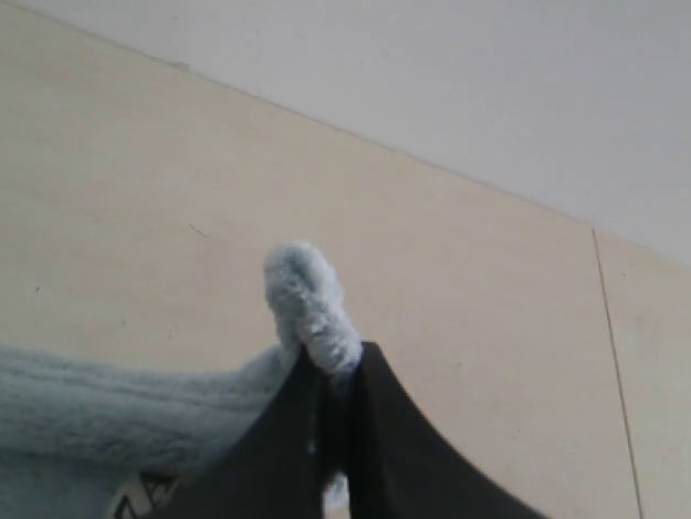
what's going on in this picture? a dark gripper is pinching a bit of fuzzy pale blue cloth above a plain beige surface, with a pale grey area beyond it.
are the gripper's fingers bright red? no, they're black.
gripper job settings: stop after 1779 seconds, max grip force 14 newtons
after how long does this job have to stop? it has to stop after 1779 seconds.
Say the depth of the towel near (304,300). 4.5 inches.
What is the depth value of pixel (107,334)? 17.9 inches.
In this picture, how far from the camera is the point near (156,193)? 21.9 inches.
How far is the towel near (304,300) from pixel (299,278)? 0.2 inches.
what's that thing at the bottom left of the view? it's a soft, fuzzy pale blue cloth that looks like a towel.
